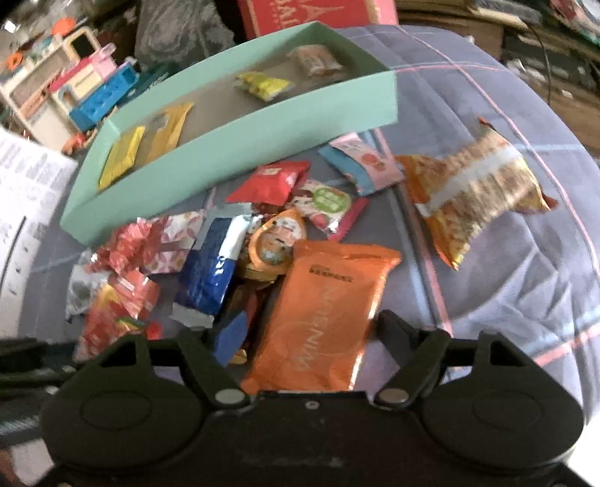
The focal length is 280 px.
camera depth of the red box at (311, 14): 0.449 m
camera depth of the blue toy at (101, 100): 0.630 m
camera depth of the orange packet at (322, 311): 0.137 m
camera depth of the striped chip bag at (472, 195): 0.140 m
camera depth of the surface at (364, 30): 0.396 m
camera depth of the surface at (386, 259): 0.144 m
